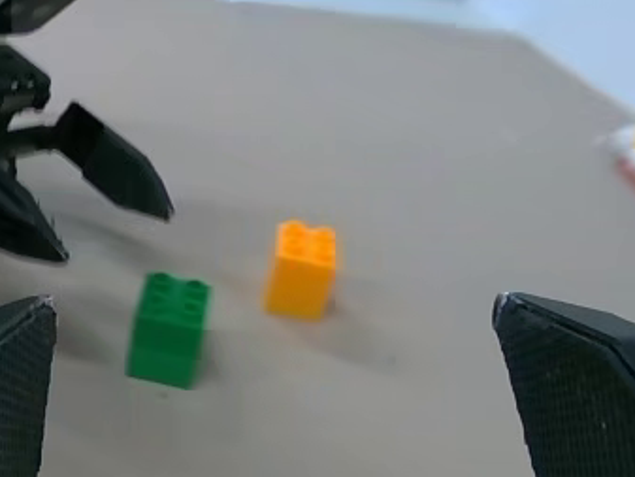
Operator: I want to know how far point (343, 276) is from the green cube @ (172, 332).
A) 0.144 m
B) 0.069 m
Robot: A) 0.144 m
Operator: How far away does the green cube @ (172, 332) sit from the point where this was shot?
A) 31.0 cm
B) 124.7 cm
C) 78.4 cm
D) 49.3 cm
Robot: A) 31.0 cm
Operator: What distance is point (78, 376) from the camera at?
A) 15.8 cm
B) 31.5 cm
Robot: B) 31.5 cm
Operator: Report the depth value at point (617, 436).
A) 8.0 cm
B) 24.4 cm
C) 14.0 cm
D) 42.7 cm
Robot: A) 8.0 cm
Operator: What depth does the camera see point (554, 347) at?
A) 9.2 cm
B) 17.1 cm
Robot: A) 9.2 cm
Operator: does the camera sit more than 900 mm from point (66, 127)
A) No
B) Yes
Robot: A) No
